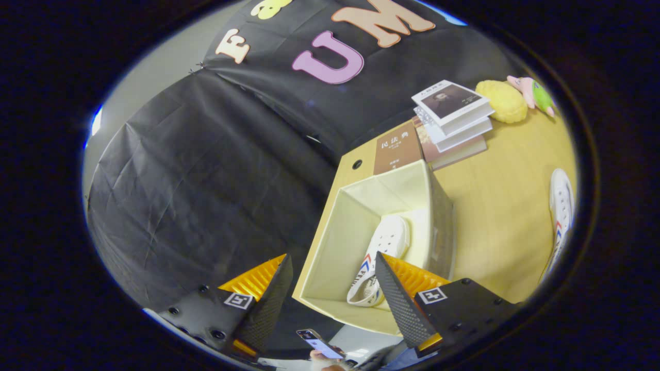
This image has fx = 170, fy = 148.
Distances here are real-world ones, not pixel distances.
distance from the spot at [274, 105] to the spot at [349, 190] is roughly eighty-seven centimetres
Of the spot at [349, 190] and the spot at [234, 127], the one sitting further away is the spot at [234, 127].
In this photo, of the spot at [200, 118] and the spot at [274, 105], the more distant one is the spot at [274, 105].
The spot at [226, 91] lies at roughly seventy centimetres from the camera.
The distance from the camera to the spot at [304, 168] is ninety-three centimetres.
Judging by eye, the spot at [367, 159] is seventy-five centimetres from the camera.
